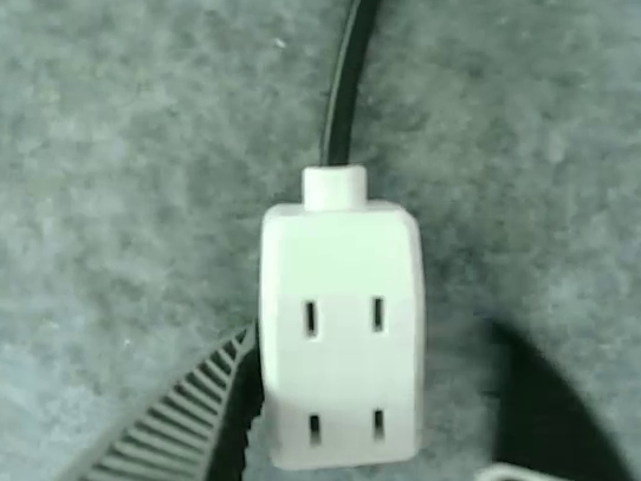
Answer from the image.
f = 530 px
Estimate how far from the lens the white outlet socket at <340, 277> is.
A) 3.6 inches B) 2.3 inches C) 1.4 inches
A
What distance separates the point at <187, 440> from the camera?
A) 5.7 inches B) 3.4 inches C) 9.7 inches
B
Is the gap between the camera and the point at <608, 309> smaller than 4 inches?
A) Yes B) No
B
